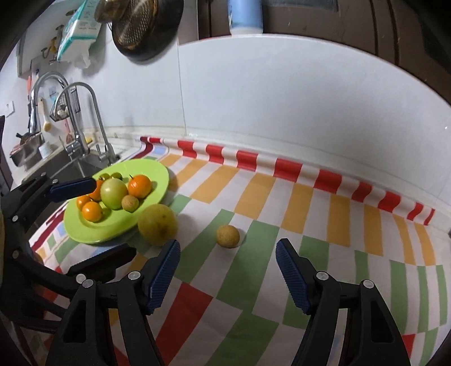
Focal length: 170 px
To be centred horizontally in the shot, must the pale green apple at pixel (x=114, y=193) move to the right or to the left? Right.
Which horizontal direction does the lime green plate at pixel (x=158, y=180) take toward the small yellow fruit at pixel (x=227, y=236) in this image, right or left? Right.
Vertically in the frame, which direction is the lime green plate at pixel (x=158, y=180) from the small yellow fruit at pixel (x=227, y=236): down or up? Up.
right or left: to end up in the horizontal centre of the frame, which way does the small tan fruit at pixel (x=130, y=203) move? Right.
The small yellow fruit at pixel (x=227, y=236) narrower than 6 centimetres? Yes.
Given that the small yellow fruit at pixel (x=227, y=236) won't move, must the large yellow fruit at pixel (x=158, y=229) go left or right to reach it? Right.
